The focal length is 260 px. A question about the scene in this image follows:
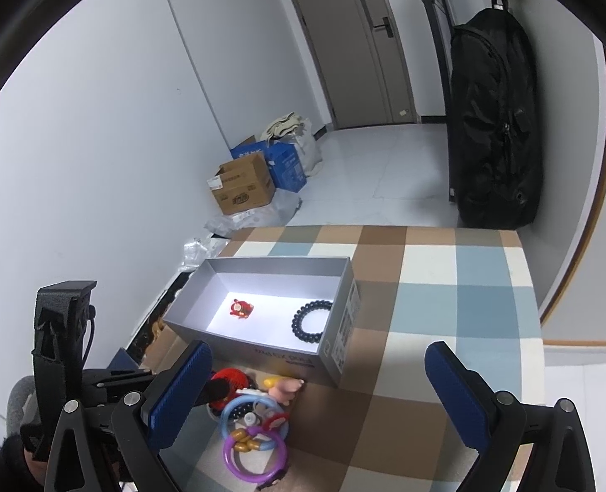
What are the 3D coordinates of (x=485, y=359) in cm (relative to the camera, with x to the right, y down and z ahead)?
(15.0, 9.1, 15.5)

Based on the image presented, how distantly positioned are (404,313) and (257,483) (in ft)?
0.666

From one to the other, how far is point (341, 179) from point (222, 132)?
0.746m

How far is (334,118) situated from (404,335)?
2.577 metres

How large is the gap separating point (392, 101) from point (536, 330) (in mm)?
2434

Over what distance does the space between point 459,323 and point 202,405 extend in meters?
0.262

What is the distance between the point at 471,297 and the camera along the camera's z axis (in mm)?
207

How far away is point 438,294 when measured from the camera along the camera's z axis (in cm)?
22.5

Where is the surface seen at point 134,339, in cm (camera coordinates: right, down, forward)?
(-72.5, 37.2, 85.8)

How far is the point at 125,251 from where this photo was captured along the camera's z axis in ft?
2.831

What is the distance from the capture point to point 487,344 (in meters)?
0.165

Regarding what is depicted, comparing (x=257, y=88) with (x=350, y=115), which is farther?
(x=350, y=115)

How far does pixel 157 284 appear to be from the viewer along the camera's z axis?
999 mm

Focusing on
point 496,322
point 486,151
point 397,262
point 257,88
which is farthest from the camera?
point 257,88

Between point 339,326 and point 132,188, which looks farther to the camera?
point 132,188

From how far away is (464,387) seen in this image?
6.1 cm

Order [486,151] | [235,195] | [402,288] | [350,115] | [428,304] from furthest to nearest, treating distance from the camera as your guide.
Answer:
[350,115], [235,195], [486,151], [402,288], [428,304]

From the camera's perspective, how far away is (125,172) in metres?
0.835

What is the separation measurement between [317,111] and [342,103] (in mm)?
266

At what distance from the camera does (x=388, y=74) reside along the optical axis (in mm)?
1838

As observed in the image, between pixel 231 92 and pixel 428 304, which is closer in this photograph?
pixel 428 304

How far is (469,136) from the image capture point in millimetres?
333

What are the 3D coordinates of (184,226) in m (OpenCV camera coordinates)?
(-0.563, -0.099, 1.127)
